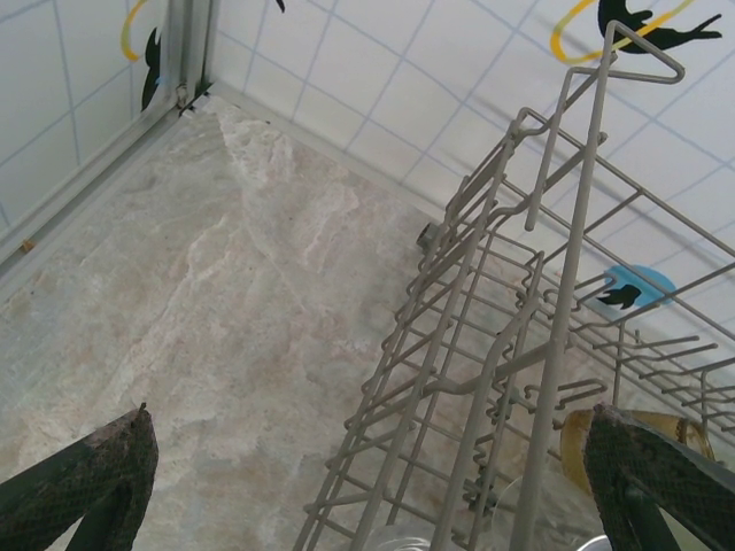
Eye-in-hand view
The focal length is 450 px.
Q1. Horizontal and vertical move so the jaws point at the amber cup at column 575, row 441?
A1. Right: 15.4 cm / down: 18.8 cm

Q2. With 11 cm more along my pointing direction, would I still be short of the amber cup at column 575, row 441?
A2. Yes

